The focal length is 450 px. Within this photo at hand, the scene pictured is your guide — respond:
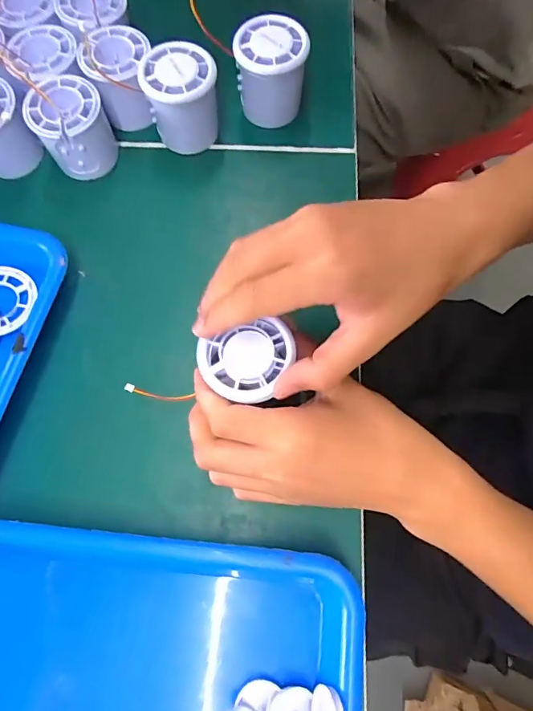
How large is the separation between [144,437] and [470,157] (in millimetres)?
776

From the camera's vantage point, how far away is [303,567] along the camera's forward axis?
260mm

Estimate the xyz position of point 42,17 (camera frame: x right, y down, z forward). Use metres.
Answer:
(-0.176, -0.267, 0.353)

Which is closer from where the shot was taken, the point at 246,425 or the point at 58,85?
the point at 246,425

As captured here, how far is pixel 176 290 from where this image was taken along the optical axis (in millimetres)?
355

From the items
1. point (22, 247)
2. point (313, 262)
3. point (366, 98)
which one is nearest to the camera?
point (313, 262)

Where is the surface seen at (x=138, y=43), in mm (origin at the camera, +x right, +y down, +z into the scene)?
(-99, -240, 345)

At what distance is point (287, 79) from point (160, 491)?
1.040 ft

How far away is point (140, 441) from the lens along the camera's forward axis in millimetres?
323

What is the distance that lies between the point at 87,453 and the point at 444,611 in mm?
377

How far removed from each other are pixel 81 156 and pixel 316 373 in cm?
25.7

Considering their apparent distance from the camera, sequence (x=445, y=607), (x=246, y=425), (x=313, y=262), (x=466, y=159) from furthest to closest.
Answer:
(x=466, y=159) > (x=445, y=607) > (x=246, y=425) > (x=313, y=262)

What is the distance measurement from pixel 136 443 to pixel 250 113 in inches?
11.18

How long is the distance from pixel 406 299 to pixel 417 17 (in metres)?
0.610

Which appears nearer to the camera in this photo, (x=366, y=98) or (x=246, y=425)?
(x=246, y=425)

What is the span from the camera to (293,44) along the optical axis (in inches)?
13.27

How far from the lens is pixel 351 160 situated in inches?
14.80

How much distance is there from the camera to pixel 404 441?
0.248m

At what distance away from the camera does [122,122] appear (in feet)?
1.225

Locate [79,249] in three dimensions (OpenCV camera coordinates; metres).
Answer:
(-0.147, -0.083, 0.351)

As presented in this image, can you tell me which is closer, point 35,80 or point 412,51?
point 35,80

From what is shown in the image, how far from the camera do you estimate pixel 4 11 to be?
0.354m

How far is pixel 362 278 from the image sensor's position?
0.697ft
